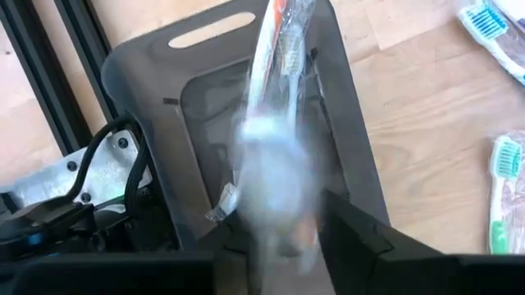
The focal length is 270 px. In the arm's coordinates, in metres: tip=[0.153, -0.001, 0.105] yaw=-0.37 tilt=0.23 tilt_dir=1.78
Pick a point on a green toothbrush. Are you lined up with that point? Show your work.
Green toothbrush: pixel (505, 161)
Spot straight below the gripper: (295, 151)
Gap right in the image ~ 0.159 m
Gap up in the image ~ -0.005 m
Image right, in the arm's axes = (cos(yaw), sin(yaw)) = (cos(-0.37), sin(-0.37)) = (0.932, -0.362)
Image up, in the arm's axes = (-sin(yaw), cos(yaw)) = (0.362, 0.932)
Move = gap right * image right + gap up * image up = 0.159 * (0.932, -0.362) + (-0.005) * (0.362, 0.932) = (0.146, -0.062) m
New position = tip + move = (0.153, -0.001) + (0.146, -0.062) = (0.299, -0.063) m
Length of the move = sqrt(0.146**2 + (-0.062)**2) = 0.159 m
Lined up (within 0.02 m)? 0.159 >= 0.02, so no
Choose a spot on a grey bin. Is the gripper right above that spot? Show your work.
Grey bin: pixel (194, 106)
Spot straight below the gripper: (295, 151)
Gap right in the image ~ -0.088 m
Gap up in the image ~ 0.038 m
Image right, in the arm's axes = (cos(yaw), sin(yaw)) = (cos(-0.37), sin(-0.37)) = (0.932, -0.362)
Image up, in the arm's axes = (-sin(yaw), cos(yaw)) = (0.362, 0.932)
Move = gap right * image right + gap up * image up = -0.088 * (0.932, -0.362) + 0.038 * (0.362, 0.932) = (-0.068, 0.067) m
New position = tip + move = (0.153, -0.001) + (-0.068, 0.067) = (0.085, 0.066) m
Length of the move = sqrt((-0.068)**2 + 0.067**2) = 0.095 m
Lined up (within 0.02 m)? 0.095 >= 0.02, so no
